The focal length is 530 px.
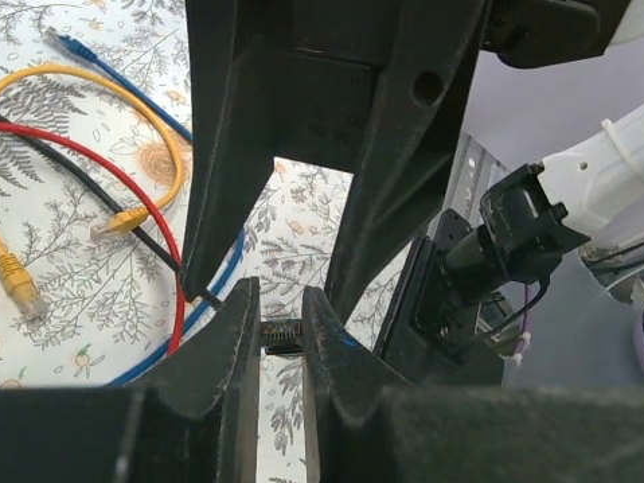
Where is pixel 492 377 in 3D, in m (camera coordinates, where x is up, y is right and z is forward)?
(-0.132, 0.166, 0.528)

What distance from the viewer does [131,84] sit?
17.66 inches

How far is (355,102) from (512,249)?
32.9 centimetres

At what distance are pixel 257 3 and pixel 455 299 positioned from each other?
432 mm

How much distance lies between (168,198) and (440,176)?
267mm

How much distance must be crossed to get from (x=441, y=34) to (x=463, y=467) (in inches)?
5.10

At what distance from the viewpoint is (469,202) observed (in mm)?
689

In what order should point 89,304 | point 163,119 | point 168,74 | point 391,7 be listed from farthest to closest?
1. point 168,74
2. point 163,119
3. point 89,304
4. point 391,7

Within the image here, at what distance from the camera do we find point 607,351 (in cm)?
68.3

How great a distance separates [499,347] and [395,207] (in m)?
0.434

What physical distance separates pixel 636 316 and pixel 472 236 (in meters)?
0.388

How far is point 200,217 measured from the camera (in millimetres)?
164

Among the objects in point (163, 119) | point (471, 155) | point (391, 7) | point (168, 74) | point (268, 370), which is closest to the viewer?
point (391, 7)

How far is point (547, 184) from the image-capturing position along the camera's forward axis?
17.95 inches

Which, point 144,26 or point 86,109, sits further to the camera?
point 144,26

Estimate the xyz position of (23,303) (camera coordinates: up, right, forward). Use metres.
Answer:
(-0.038, -0.181, 0.308)

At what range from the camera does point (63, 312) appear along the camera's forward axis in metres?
0.320

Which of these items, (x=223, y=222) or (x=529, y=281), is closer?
(x=223, y=222)

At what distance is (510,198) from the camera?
0.479 metres

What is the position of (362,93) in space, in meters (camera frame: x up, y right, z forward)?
(0.052, 0.014, 0.184)

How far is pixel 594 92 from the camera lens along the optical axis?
0.694m

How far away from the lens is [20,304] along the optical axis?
307 mm

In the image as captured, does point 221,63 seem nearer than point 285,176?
Yes
